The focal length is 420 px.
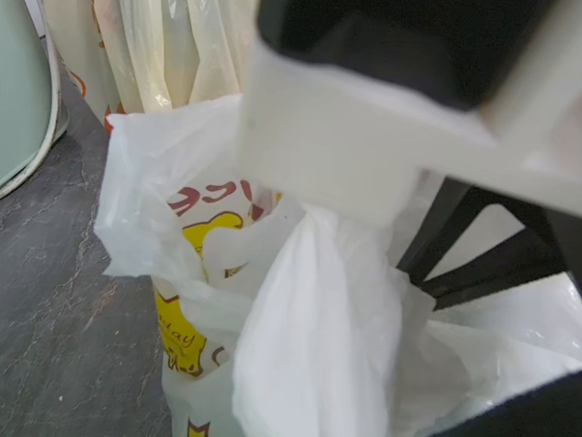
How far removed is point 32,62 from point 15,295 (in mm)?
180

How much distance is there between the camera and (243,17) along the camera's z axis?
0.331 meters

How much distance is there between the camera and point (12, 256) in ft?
1.167

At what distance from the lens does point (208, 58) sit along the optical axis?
12.59 inches

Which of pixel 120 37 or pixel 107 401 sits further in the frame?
pixel 120 37

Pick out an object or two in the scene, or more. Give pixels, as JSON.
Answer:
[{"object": "white plastic bag", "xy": [312, 330]}]

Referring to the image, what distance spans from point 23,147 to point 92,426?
0.772 ft

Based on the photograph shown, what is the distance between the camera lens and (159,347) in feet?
1.013

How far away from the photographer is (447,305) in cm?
15.1

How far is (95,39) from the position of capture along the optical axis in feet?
1.099

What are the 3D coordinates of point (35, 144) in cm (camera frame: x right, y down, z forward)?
(-22.3, -6.3, 39.6)

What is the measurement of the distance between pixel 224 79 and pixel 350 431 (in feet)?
0.972

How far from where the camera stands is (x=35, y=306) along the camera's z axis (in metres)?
0.327

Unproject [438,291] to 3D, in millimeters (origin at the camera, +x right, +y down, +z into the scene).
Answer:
(55, 25, 150)

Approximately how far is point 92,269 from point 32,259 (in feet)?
0.155

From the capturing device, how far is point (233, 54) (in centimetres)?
33.5
